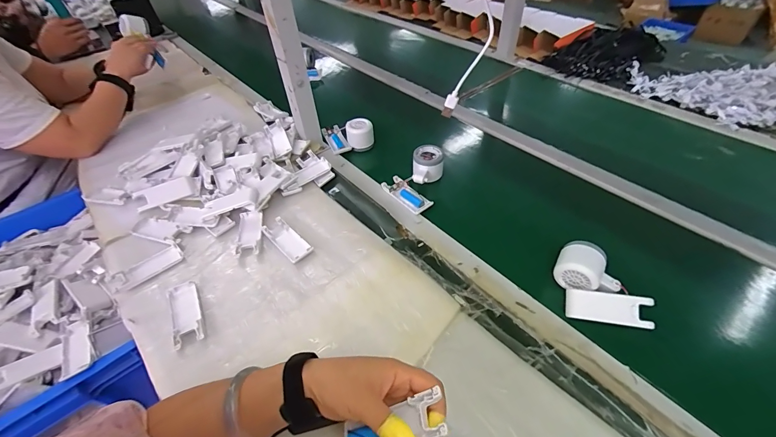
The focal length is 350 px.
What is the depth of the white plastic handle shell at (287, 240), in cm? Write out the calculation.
Opposite edges: (264, 225), (300, 260)
Real span ≈ 8.3 cm
Span in pixels = √((300 − 264)² + (260 − 225)²) = 50 px
Depth = focal length × real span ÷ span in pixels = 350 × 8.3 ÷ 50 = 58.1 cm
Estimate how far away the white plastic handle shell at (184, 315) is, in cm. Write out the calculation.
Opposite edges: (172, 287), (179, 349)
Real span ≈ 8.8 cm
Span in pixels = √((179 − 172)² + (349 − 287)²) = 62 px
Depth = focal length × real span ÷ span in pixels = 350 × 8.8 ÷ 62 = 49.7 cm
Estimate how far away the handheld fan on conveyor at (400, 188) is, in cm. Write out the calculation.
Opposite edges: (442, 150), (394, 198)
Real span ≈ 12.6 cm
Span in pixels = √((442 − 394)² + (198 − 150)²) = 68 px
Depth = focal length × real span ÷ span in pixels = 350 × 12.6 ÷ 68 = 64.9 cm
